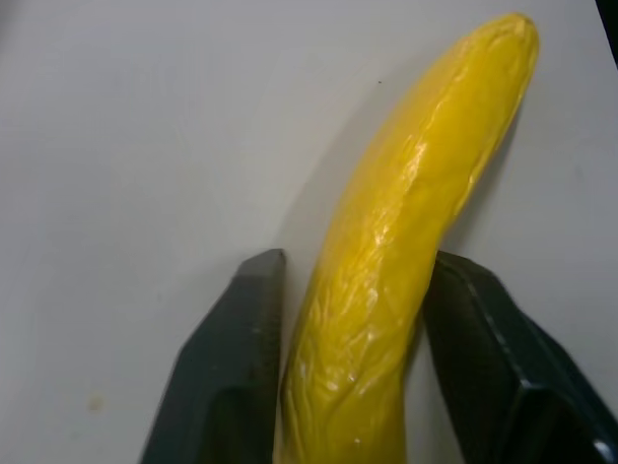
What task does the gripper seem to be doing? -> It seems to be picking up or putting down a yellow banana-shaped object.
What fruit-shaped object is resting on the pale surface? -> Banana
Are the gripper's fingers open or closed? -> Open, on either side of the object
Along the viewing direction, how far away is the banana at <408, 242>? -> 7.5 cm
